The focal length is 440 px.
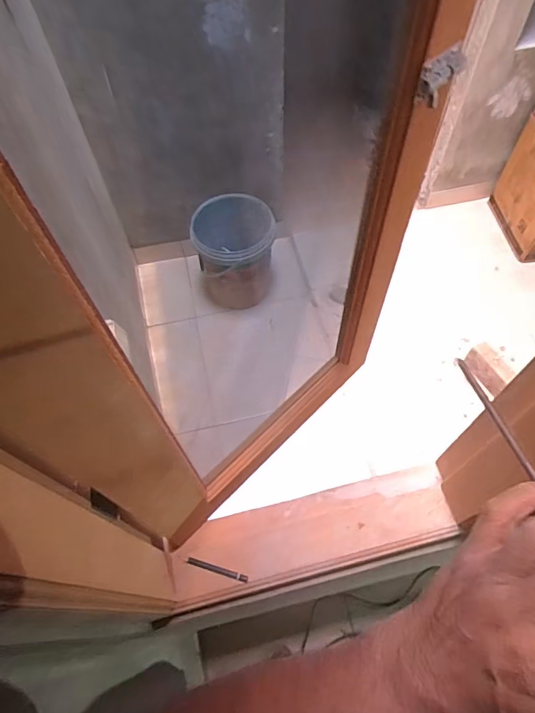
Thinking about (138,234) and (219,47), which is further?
(138,234)

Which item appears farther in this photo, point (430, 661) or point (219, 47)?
point (219, 47)

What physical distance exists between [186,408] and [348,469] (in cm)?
62.5

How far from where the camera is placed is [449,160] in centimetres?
191.4

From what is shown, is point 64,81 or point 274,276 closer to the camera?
point 64,81

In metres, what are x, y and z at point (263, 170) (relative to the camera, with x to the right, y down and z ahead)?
(-0.015, -0.737, 1.755)

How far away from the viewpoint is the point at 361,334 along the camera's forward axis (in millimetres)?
635

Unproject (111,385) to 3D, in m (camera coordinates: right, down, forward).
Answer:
(-0.100, 0.019, 0.283)

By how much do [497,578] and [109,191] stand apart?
174.6cm

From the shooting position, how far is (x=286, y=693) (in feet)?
0.975

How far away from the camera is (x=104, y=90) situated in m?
1.372

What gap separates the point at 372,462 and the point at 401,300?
2.617 ft

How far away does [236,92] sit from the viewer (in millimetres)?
1504

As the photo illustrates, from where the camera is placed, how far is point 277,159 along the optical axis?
67.83 inches

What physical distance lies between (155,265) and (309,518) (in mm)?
1570

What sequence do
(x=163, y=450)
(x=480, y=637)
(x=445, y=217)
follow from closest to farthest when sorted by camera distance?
(x=480, y=637) → (x=163, y=450) → (x=445, y=217)

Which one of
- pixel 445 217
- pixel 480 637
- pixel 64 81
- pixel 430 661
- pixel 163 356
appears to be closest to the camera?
pixel 480 637

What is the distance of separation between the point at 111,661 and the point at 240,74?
5.221 feet

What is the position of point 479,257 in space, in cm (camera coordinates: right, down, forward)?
(95.9, -44.6, 200.4)

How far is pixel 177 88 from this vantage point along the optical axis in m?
1.469

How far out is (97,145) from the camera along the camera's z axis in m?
1.508

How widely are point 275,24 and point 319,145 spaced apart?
1.424 feet

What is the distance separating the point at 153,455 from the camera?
1.218ft
